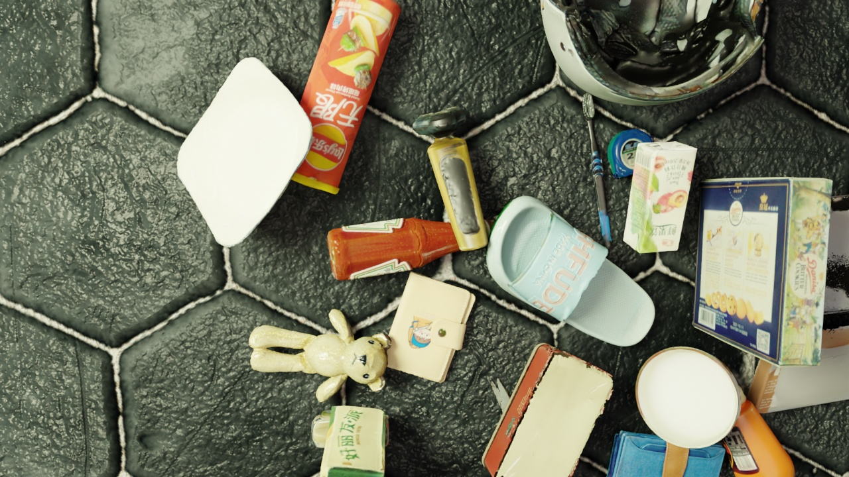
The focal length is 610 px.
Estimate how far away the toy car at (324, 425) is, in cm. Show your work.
Edge pixels: (311, 429), (389, 426)
Real size ≈ 9.1 cm
Size in the image = sqrt((389 - 311)^2 + (429 - 426)^2) = 78 px
Distance = focal length * real size / size in the image = 610 * 9.1 / 78 = 71.2 cm
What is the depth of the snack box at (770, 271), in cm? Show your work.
Edge pixels: (775, 177), (775, 364)
Real size ≈ 20.1 cm
Size in the image = 364 - 177 = 187 px
Distance = focal length * real size / size in the image = 610 * 20.1 / 187 = 65.6 cm
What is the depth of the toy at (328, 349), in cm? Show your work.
Edge pixels: (251, 366), (391, 340)
Real size ≈ 15.9 cm
Size in the image = sqrt((391 - 251)^2 + (366 - 340)^2) = 142 px
Distance = focal length * real size / size in the image = 610 * 15.9 / 142 = 68.3 cm
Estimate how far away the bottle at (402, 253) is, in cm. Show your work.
Edge pixels: (329, 255), (456, 238)
Real size ≈ 14.3 cm
Size in the image = sqrt((456 - 329)^2 + (255 - 238)^2) = 128 px
Distance = focal length * real size / size in the image = 610 * 14.3 / 128 = 68.1 cm
